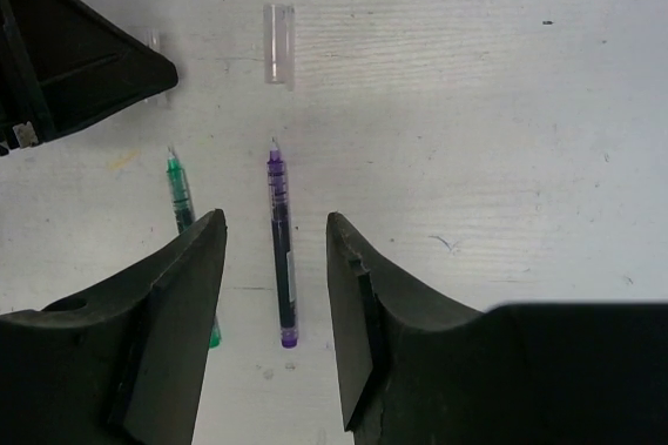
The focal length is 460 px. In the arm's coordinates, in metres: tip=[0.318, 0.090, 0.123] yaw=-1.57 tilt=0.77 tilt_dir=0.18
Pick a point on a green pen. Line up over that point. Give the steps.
Green pen: pixel (177, 177)
Going straight down, the gripper lands at: (318, 176)
Offset right in the picture ~ -0.082 m
Offset up in the picture ~ -0.002 m
Picture right, in the arm's axes = (cos(yaw), sin(yaw)) = (cos(-1.57), sin(-1.57)) = (0.001, -1.000)
Picture up, in the arm's axes = (-sin(yaw), cos(yaw)) = (1.000, 0.001)
Move = offset right * picture right + offset up * picture up = -0.082 * (0.001, -1.000) + (-0.002) * (1.000, 0.001) = (-0.002, 0.082) m
New position = tip + move = (0.318, 0.090) + (-0.002, 0.082) = (0.316, 0.172) m
Distance to move = sqrt((-0.002)**2 + 0.082**2) = 0.082 m
Lined up before the move (within 0.02 m)? 0.082 >= 0.02, so no
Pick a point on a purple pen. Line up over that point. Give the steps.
Purple pen: pixel (276, 166)
Going straight down, the gripper lands at: (318, 176)
Offset right in the picture ~ -0.022 m
Offset up in the picture ~ 0.007 m
Picture right, in the arm's axes = (cos(yaw), sin(yaw)) = (cos(-1.57), sin(-1.57)) = (0.001, -1.000)
Picture up, in the arm's axes = (-sin(yaw), cos(yaw)) = (1.000, 0.001)
Move = offset right * picture right + offset up * picture up = -0.022 * (0.001, -1.000) + 0.007 * (1.000, 0.001) = (0.007, 0.022) m
New position = tip + move = (0.318, 0.090) + (0.007, 0.022) = (0.325, 0.112) m
Distance to move = sqrt(0.007**2 + 0.022**2) = 0.023 m
Lined up before the move (within 0.02 m)? 0.023 >= 0.02, so no
